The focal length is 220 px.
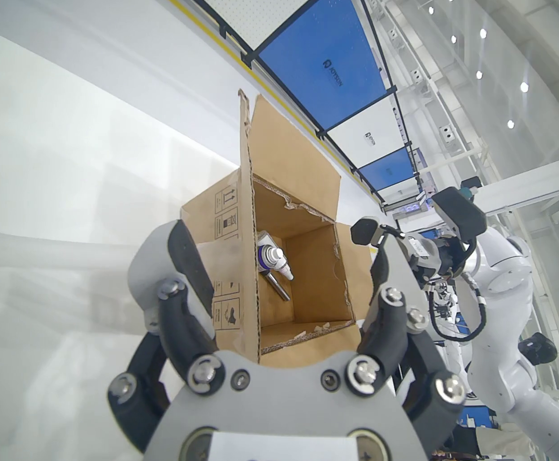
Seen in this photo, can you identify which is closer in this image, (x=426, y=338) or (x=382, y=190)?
(x=426, y=338)

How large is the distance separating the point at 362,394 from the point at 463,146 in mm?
7943

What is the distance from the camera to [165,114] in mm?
1151

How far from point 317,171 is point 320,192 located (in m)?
0.04

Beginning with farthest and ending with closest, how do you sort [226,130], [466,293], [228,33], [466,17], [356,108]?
[466,17] > [356,108] > [228,33] > [226,130] > [466,293]

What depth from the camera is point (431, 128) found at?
5.62 meters

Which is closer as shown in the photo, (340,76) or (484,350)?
(484,350)

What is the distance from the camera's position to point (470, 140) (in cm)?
568.6

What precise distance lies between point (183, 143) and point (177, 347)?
446mm

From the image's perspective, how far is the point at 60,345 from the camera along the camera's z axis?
0.728ft

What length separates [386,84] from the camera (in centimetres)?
237.6

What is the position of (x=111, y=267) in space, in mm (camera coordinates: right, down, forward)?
(-222, 49, 282)

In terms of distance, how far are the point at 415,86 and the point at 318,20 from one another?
532.5 cm

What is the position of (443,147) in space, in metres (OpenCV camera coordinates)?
(4.658, -2.364, 5.726)

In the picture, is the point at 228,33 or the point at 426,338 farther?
the point at 228,33

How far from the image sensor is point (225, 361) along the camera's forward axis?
65mm

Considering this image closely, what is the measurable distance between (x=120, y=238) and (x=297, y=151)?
309 mm

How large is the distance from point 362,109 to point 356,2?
1214 millimetres

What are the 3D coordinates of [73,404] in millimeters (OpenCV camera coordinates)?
(-221, 185, 213)

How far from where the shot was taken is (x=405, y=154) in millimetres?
3652

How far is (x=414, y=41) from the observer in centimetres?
548.9

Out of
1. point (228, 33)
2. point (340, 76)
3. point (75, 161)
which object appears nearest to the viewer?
point (75, 161)

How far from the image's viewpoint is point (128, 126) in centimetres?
35.0
